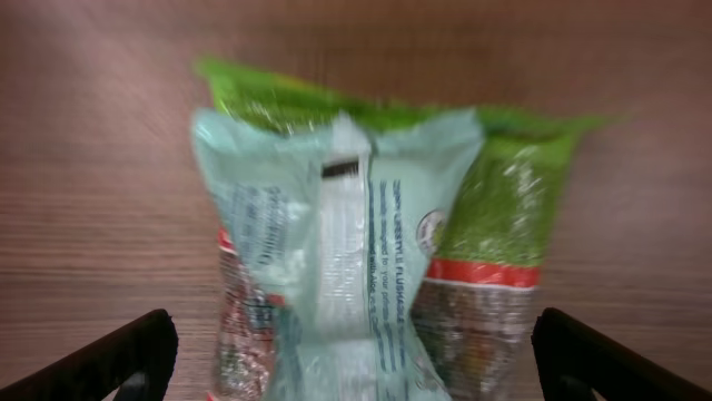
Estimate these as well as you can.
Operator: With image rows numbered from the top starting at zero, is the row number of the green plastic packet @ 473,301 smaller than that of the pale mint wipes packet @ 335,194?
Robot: No
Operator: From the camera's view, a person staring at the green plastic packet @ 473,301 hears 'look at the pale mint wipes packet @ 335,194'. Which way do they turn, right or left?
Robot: Left
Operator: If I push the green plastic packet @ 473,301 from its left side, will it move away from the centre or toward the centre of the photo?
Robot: Away from the centre
